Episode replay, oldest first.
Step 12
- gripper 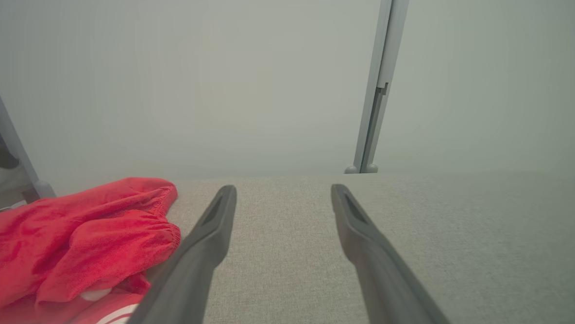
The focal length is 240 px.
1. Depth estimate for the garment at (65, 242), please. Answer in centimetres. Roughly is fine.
The depth is 21 cm.
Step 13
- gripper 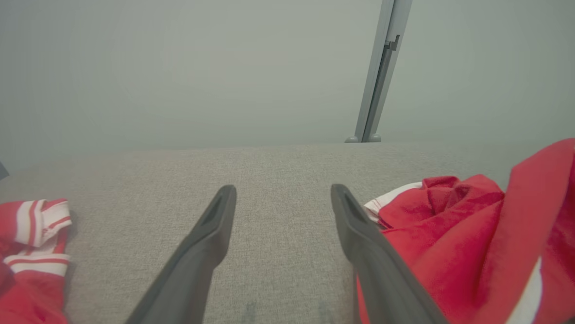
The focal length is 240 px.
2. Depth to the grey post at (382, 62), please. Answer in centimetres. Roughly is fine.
62 cm from the camera.
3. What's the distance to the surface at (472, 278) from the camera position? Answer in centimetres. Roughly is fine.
Depth: 13 cm.
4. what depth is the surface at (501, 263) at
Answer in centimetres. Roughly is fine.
It's about 13 cm away.
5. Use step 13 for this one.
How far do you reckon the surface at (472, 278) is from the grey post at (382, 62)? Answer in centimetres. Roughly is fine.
Around 61 cm, point to point.
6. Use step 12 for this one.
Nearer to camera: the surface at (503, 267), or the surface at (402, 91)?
The surface at (503, 267), I think.
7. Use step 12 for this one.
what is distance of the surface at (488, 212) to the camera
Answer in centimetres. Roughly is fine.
Looks like 36 cm.
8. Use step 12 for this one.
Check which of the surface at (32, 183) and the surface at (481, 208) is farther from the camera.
The surface at (32, 183) is farther.
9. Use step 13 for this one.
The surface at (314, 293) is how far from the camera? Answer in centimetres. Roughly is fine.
The camera is 16 cm from the surface at (314, 293).
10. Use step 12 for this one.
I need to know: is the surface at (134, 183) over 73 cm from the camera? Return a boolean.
false
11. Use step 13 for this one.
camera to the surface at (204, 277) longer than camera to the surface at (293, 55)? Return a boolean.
false
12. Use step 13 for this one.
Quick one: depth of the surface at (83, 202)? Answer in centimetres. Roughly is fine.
I'd estimate 24 cm.
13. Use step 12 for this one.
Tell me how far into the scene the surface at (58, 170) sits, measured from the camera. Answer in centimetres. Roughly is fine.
Somewhere near 67 cm.
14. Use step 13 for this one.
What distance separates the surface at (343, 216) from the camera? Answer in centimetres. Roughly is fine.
That's 9 cm.
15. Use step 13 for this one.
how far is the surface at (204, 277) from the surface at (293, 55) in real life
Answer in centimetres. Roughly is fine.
Close to 58 cm.
